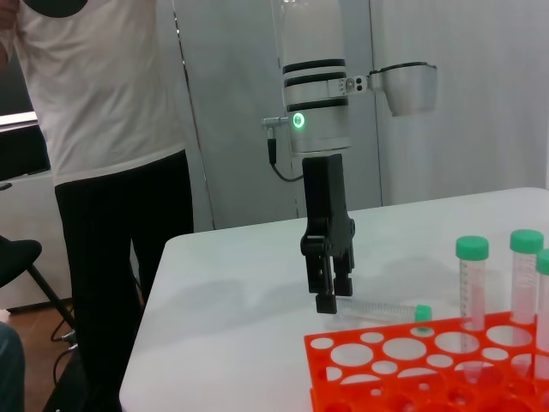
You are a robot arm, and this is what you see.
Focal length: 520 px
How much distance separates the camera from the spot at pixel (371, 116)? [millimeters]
2045 mm
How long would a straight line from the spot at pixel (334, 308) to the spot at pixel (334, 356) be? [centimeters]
11.6 cm
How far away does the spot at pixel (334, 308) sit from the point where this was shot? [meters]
0.484 m
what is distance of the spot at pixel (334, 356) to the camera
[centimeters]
36.9 cm
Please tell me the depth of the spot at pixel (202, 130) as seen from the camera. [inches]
84.5 in
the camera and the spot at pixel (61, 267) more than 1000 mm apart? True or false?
true
